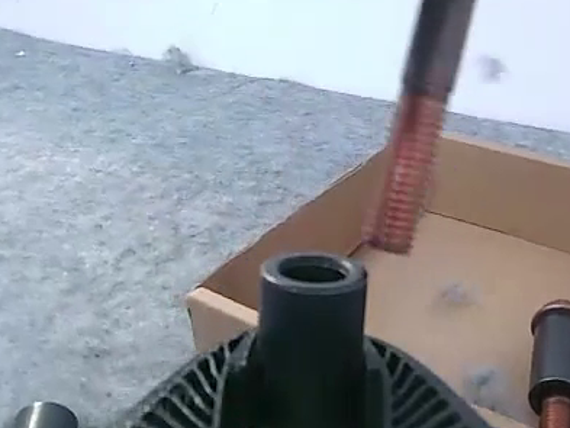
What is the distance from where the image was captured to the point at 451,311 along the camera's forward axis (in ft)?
0.796

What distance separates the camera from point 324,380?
0.110m

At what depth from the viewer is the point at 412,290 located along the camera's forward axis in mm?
255

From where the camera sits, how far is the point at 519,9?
0.371 meters

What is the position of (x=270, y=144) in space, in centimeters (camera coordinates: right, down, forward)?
(-0.8, -4.1, 38.7)

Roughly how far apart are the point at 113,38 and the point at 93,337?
1.216ft

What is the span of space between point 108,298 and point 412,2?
26.3 centimetres

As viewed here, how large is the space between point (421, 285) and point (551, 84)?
194 millimetres

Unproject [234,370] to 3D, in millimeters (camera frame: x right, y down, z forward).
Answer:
(-8, 26, 111)

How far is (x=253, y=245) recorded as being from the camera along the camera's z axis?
0.223 metres

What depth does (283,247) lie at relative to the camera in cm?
23.7

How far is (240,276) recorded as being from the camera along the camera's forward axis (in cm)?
22.0

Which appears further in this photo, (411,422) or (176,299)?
(176,299)

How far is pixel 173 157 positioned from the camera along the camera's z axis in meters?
0.376

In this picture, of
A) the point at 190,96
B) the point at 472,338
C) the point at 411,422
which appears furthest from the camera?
the point at 190,96

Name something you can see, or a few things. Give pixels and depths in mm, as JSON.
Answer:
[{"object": "sleeve", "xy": [312, 303], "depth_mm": 106}]

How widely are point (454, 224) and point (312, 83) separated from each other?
0.212 meters

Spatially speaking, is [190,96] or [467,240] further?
[190,96]
